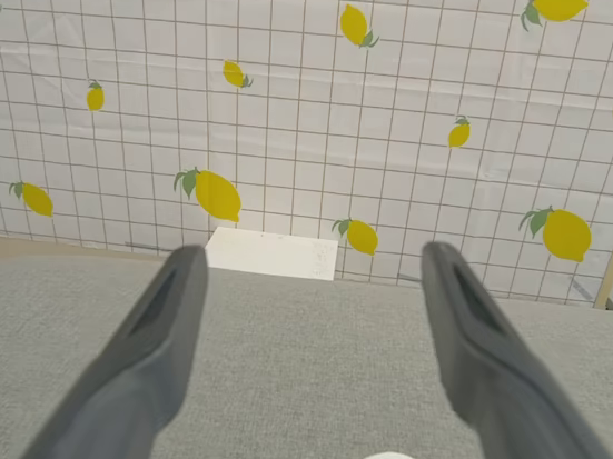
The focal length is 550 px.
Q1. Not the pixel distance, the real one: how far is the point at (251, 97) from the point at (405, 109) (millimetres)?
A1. About 240 mm

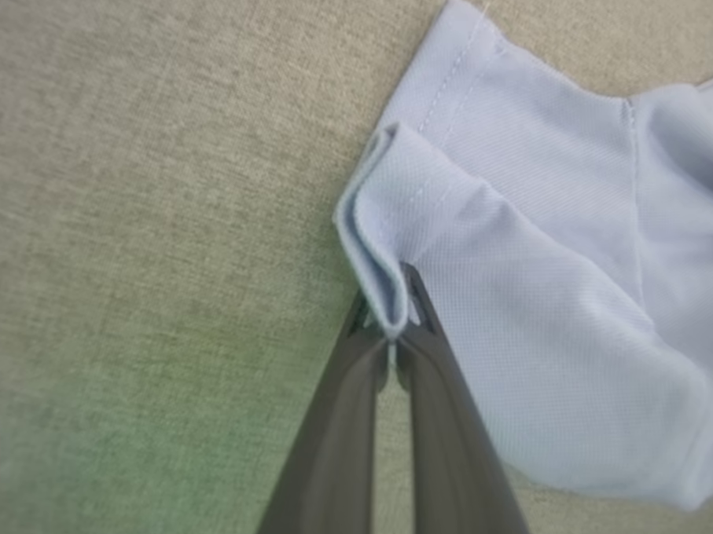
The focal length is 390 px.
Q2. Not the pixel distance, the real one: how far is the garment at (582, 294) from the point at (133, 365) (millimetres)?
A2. About 117 mm

